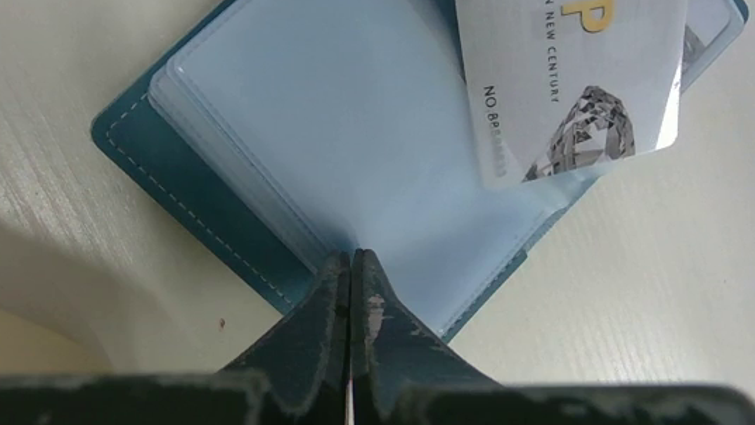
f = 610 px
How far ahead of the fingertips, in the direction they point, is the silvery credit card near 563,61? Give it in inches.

Still 1.4 inches.

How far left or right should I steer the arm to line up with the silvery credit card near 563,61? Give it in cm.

Just about 5.2 centimeters right.

